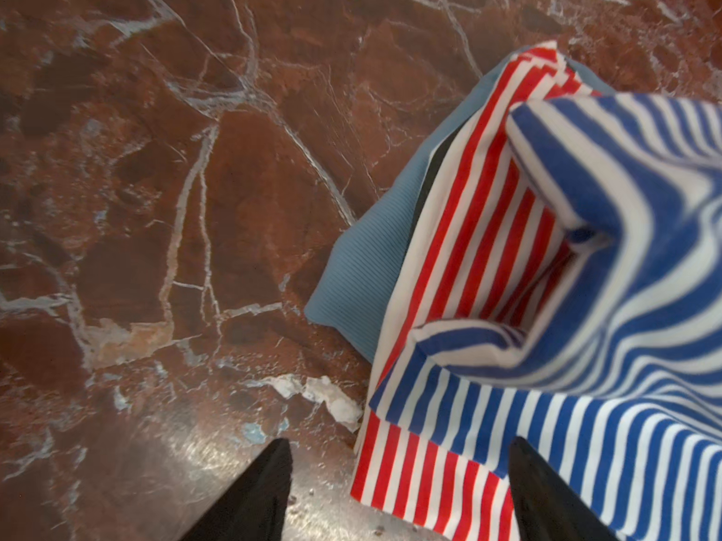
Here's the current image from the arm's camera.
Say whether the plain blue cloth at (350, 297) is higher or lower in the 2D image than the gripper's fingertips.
Higher.

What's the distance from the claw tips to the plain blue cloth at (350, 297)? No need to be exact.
67 mm.

